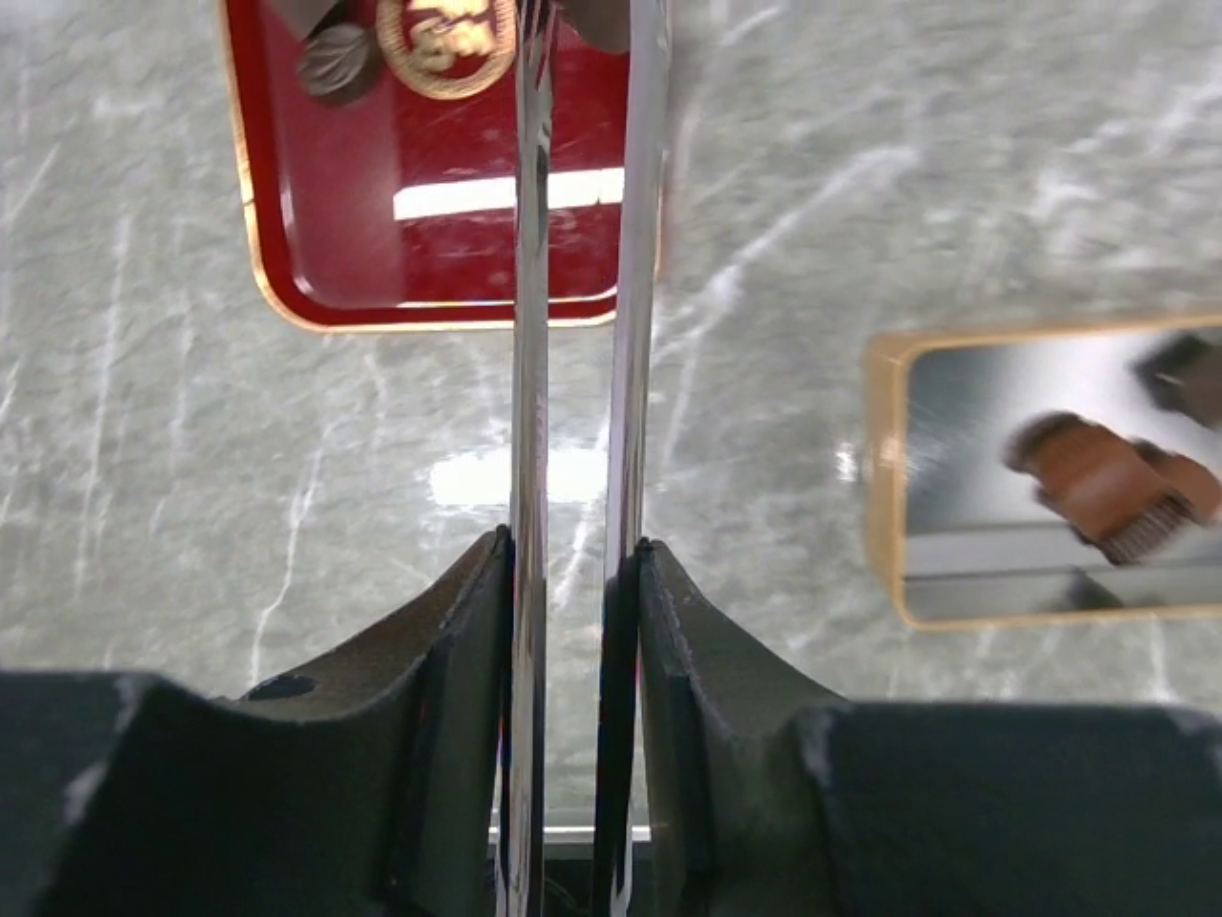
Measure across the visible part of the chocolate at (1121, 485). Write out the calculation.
True span ≈ 7.0 cm
Endpoints: (1038, 420), (1177, 530)
Span in pixels = √((1177 − 1038)² + (530 − 420)²) = 177 px
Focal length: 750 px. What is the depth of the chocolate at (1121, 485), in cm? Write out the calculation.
Distance = focal length × true span ÷ span in pixels = 750 × 7.0 ÷ 177 = 29.7 cm
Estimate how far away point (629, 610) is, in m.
0.127
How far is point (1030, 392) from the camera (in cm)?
31.8
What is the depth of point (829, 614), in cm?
35.4
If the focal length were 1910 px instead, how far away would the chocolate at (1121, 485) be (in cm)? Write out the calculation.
Distance = focal length × true span ÷ span in pixels = 1910 × 7.0 ÷ 177 = 75.5 cm
